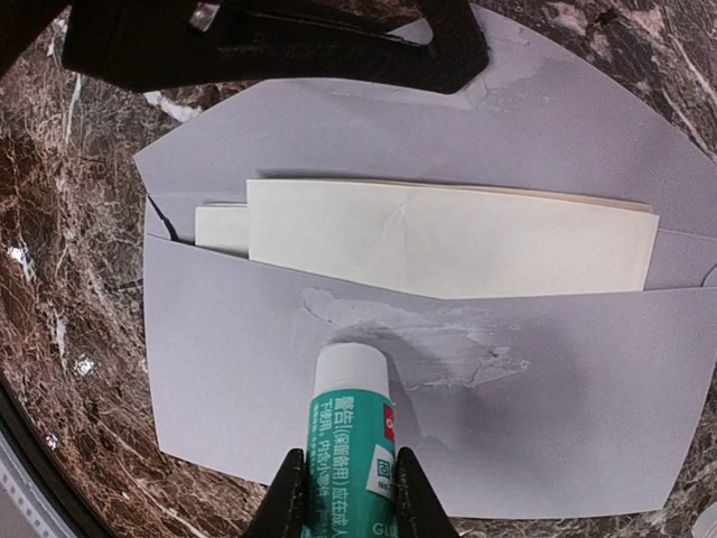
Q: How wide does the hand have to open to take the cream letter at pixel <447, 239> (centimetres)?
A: 3.3cm
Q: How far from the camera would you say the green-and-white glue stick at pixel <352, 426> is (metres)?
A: 0.087m
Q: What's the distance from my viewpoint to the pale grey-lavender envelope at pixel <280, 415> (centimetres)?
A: 12.8cm
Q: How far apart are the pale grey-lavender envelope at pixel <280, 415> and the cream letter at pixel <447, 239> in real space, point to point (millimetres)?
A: 82mm
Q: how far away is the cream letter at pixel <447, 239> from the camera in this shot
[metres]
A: 0.108m
